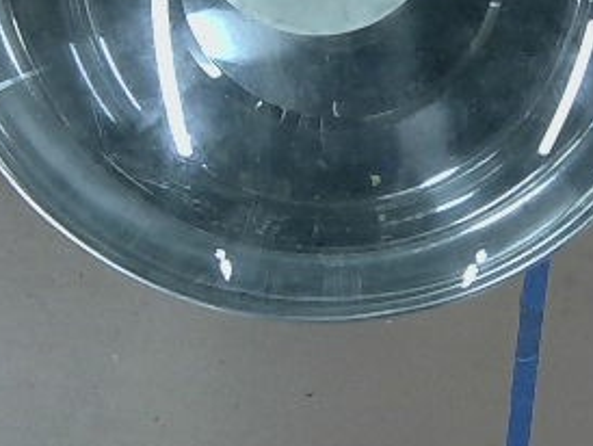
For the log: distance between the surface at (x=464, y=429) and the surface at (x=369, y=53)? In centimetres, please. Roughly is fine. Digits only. 17
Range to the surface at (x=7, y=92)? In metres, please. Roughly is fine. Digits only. 0.31
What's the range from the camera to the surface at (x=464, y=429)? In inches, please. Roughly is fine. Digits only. 17
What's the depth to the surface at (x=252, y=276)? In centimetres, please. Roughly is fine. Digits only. 31
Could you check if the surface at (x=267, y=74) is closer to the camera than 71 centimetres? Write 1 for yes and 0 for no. 1
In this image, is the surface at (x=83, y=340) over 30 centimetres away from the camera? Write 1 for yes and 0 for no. 1
